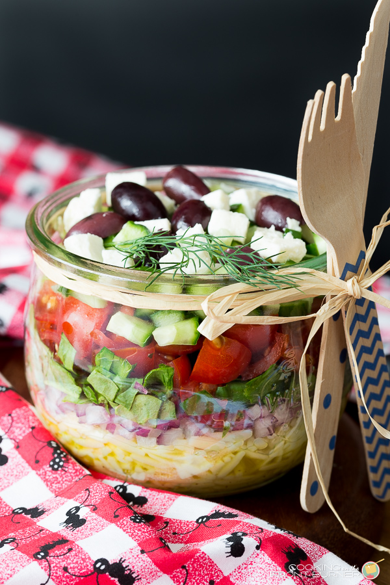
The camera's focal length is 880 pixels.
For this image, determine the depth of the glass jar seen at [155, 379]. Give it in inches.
12.2 in
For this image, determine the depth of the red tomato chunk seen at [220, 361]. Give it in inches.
11.9 in
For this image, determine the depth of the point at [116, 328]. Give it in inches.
12.2 in
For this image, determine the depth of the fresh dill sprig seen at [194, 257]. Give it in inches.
12.4 in
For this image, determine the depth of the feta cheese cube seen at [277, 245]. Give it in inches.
12.7 in
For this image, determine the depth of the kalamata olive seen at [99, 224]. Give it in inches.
13.5 in
